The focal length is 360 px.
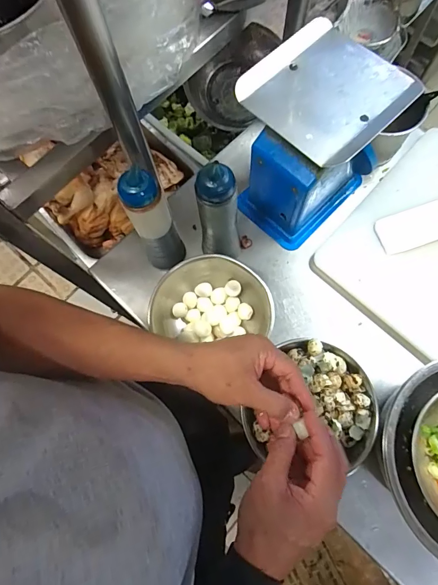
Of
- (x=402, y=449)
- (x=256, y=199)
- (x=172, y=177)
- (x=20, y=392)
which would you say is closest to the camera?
(x=20, y=392)

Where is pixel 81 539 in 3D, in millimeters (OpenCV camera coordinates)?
(-89, 161, 246)

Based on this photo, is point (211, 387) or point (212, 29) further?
point (212, 29)

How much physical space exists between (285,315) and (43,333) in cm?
34.7

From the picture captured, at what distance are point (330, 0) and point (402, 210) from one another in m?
0.688

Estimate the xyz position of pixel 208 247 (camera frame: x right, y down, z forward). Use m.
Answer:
(-0.015, -0.067, 0.538)

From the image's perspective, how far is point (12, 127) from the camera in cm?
38.8

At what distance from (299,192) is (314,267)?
0.150m

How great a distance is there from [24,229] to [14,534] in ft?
1.141

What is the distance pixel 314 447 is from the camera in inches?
14.10

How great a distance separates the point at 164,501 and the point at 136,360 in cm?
13.2

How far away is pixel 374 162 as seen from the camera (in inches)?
20.48

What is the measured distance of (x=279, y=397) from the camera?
14.77 inches

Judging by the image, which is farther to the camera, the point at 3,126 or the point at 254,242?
the point at 254,242

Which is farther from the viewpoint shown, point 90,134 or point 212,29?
point 212,29

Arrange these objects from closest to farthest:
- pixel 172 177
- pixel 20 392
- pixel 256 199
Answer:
pixel 20 392, pixel 256 199, pixel 172 177

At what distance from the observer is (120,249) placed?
615 mm

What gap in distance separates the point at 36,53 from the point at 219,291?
14.09 inches

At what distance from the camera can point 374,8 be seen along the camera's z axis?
0.952 metres

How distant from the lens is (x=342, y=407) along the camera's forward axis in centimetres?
46.5

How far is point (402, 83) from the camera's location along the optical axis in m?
0.413

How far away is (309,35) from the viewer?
0.435 meters

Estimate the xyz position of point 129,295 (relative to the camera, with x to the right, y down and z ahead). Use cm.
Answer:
(-14.7, 0.4, 60.4)
